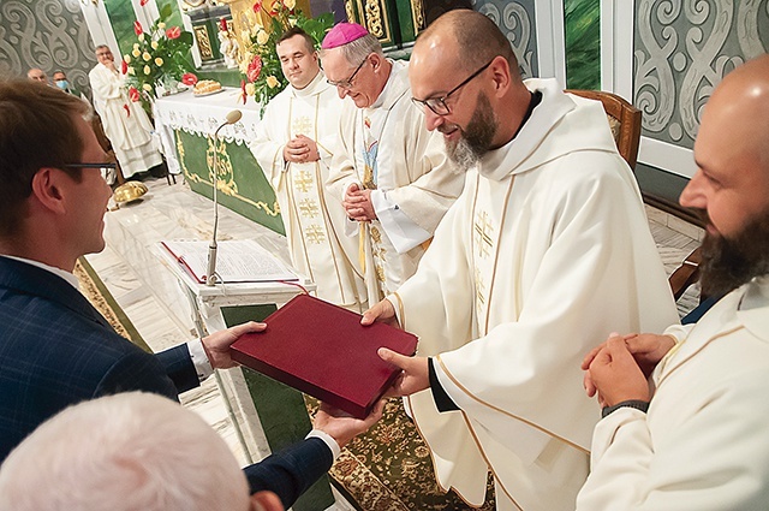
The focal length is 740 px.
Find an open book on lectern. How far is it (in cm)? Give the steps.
Location: (231, 261)
Edges: (164, 247), (296, 274)
Apparent size = √((296 - 164)² + (274 - 247)²) = 135 px
Real size ≈ 31.2 cm
Depth = focal length × real size / apparent size = 740 × 31.2 / 135 = 171.0 cm
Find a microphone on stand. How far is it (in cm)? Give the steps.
Location: (213, 245)
Edges: (208, 285), (230, 112)
Apparent size = √((230 - 208)² + (285 - 112)²) = 174 px
Real size ≈ 39.7 cm
Depth = focal length × real size / apparent size = 740 × 39.7 / 174 = 168.8 cm
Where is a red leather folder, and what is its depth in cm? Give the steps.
Location: (325, 352)
Edges: (243, 336), (399, 372)
Apparent size = √((399 - 243)² + (372 - 336)²) = 160 px
Real size ≈ 31.2 cm
Depth = focal length × real size / apparent size = 740 × 31.2 / 160 = 144.3 cm
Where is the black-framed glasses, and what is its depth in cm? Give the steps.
Location: (441, 101)
Edges: (423, 111), (495, 58)
Apparent size = √((495 - 423)² + (111 - 58)²) = 89 px
Real size ≈ 17.9 cm
Depth = focal length × real size / apparent size = 740 × 17.9 / 89 = 148.8 cm
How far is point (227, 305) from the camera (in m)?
1.618
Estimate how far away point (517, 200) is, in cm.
149.0
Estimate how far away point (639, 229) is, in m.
1.407
